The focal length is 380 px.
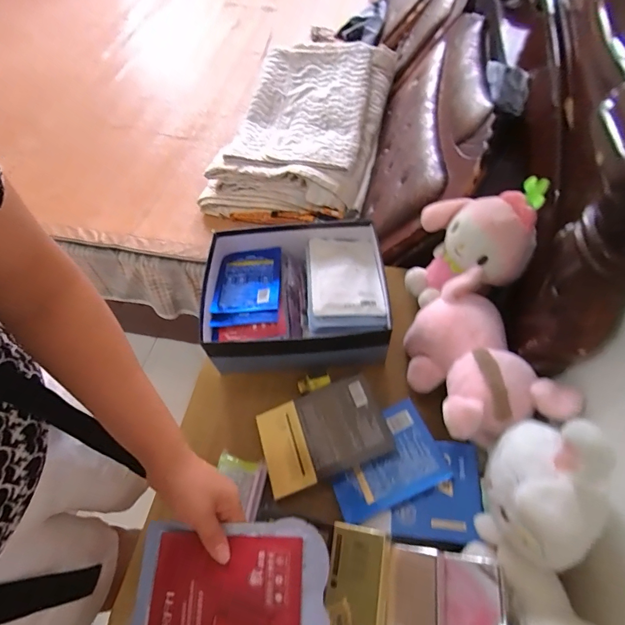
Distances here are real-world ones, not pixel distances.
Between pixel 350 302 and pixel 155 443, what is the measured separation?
1.130 feet

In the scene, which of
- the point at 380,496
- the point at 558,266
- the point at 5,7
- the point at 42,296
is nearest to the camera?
the point at 42,296

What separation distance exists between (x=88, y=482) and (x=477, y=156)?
0.74m

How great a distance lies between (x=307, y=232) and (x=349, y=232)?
77 mm

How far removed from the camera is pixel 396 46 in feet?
4.08

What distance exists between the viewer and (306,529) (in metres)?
0.39

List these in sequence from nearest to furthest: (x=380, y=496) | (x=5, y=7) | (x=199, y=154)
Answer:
(x=380, y=496) → (x=199, y=154) → (x=5, y=7)

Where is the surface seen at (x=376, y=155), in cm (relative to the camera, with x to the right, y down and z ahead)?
(17.0, -41.8, 101.4)

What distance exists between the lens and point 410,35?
1.22 m

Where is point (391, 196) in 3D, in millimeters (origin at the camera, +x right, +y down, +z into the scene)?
(171, -252, 824)

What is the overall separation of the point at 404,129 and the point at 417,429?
0.71 metres

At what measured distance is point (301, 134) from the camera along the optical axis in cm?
100.3

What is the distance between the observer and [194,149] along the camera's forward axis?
119.7cm

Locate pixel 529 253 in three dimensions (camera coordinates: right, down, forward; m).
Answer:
(0.313, -0.086, 0.548)

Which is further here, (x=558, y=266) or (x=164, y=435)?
(x=558, y=266)

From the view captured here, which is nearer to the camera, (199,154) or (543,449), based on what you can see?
(543,449)

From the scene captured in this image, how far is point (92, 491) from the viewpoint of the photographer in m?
0.49

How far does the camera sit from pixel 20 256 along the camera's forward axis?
30.8 cm

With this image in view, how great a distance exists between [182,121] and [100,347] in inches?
46.44

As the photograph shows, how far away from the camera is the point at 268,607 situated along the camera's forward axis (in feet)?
1.18

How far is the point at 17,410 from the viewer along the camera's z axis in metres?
0.34

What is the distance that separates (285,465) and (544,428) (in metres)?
0.33

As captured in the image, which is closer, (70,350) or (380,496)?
(70,350)
